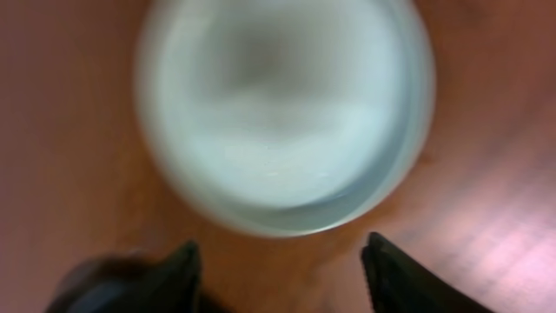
farther from camera: the point at (229, 129) or the point at (426, 54)? -> the point at (229, 129)
how far away is the point at (495, 103) from the camera in this shot -> 16.7 cm
Between the point at (132, 203) and the point at (235, 157), which is at greater depth? -> the point at (132, 203)
Are the camera and the point at (42, 133) separated by more than 20 cm? True or false? -> true
depth of the point at (232, 166) -> 23.5 cm
